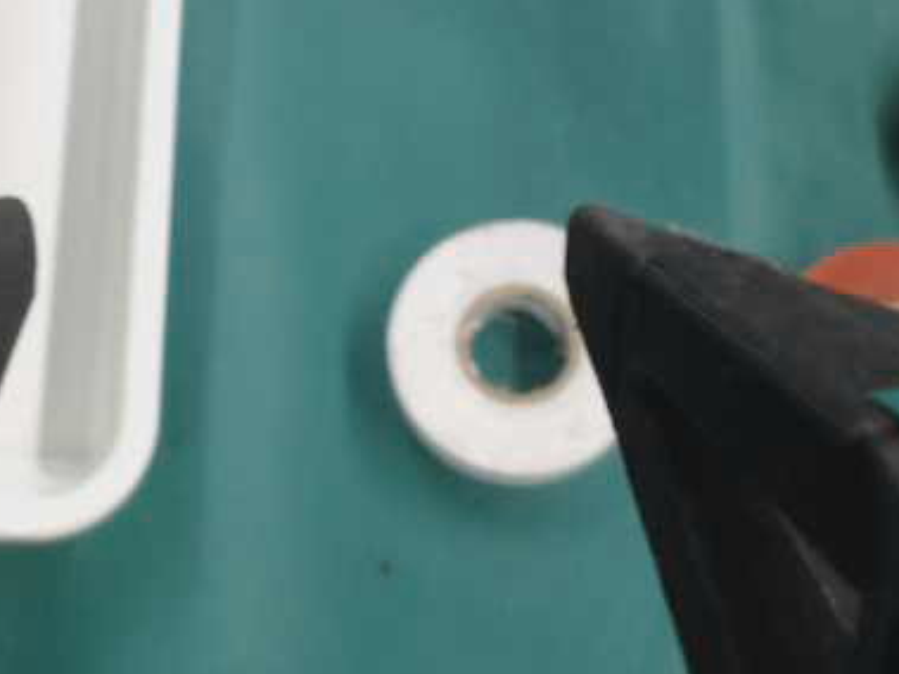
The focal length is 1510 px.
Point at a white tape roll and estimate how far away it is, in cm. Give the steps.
Pixel: (501, 435)
Endpoints: (459, 233), (522, 484)
Size in pixels = √((522 − 459)² + (484 − 233)²) = 259 px
True size ≈ 7.7 cm
Distance = focal length × true size ÷ size in pixels = 1510 × 7.7 ÷ 259 = 44.9 cm
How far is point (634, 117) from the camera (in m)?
0.489
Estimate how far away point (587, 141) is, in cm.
48.7
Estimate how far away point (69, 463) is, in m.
0.456
